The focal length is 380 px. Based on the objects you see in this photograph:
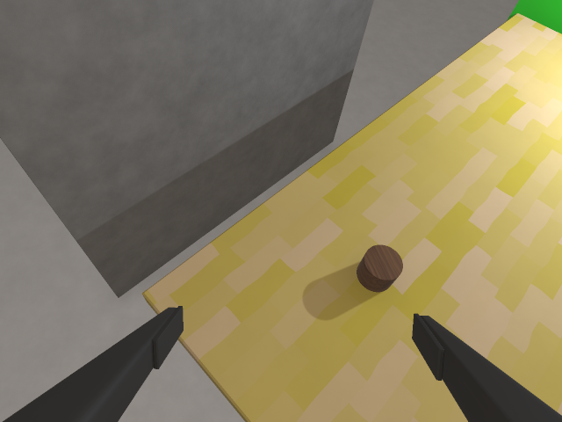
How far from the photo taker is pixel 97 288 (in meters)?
1.076

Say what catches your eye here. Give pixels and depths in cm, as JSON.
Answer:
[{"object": "cylinder", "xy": [379, 268], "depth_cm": 39.2}]

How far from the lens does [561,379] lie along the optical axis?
0.378 m

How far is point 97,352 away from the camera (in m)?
0.982

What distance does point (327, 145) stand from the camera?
147.6 centimetres

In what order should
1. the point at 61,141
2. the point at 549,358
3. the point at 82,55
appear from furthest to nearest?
the point at 61,141, the point at 82,55, the point at 549,358

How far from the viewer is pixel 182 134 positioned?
32.28 inches

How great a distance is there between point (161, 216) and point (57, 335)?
0.427 metres

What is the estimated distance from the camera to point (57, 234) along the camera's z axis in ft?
3.803

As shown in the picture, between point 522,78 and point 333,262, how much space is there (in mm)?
528

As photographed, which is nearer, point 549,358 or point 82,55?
point 549,358

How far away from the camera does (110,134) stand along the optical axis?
0.678 meters

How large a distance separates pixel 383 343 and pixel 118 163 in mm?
598

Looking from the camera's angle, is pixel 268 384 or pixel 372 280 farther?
pixel 372 280

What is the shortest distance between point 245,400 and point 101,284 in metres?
0.888

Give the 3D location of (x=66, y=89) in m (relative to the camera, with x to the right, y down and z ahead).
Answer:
(-0.324, -0.183, 0.566)

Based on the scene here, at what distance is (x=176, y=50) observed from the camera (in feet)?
2.188

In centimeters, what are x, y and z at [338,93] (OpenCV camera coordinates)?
(19.2, -39.1, 125.0)
